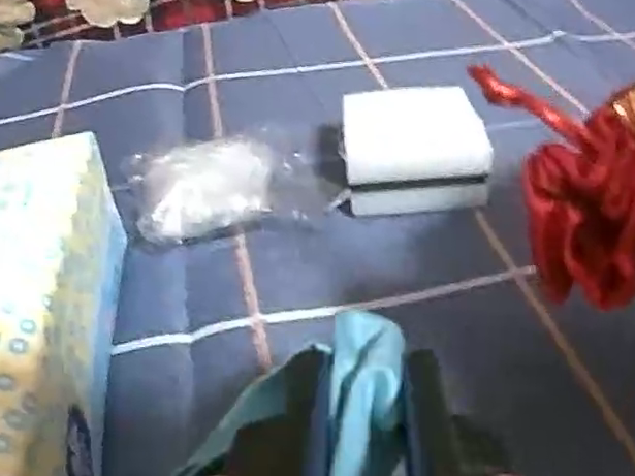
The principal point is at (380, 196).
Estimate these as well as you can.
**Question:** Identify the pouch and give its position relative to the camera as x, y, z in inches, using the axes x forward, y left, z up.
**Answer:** (4.8, -2.1, 0.1)

